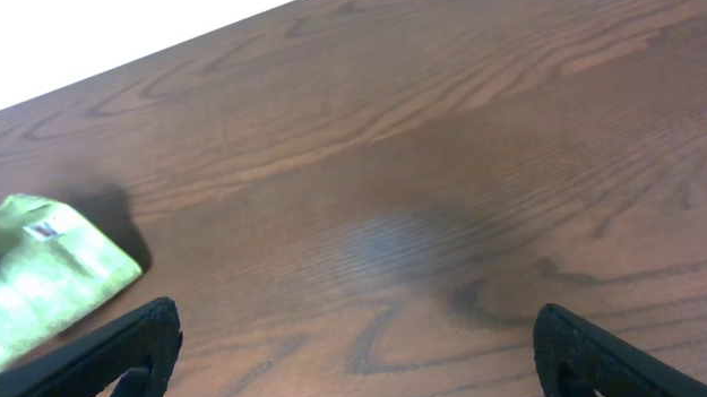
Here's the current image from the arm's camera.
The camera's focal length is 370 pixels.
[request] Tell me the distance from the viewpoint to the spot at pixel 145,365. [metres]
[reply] Around 0.083 m.
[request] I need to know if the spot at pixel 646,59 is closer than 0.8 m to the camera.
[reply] Yes.
